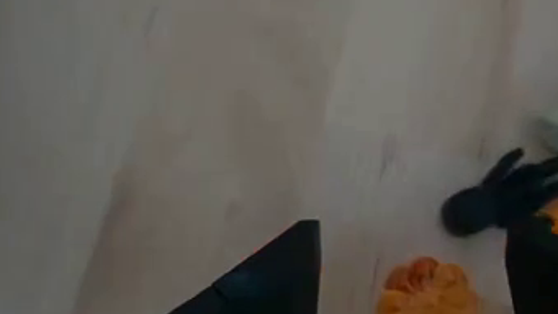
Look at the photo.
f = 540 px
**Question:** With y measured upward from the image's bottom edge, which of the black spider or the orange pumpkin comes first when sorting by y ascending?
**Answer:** The orange pumpkin.

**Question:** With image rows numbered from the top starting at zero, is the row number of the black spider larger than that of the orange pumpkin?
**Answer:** No.

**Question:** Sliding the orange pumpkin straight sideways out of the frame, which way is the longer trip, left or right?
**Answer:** Left.

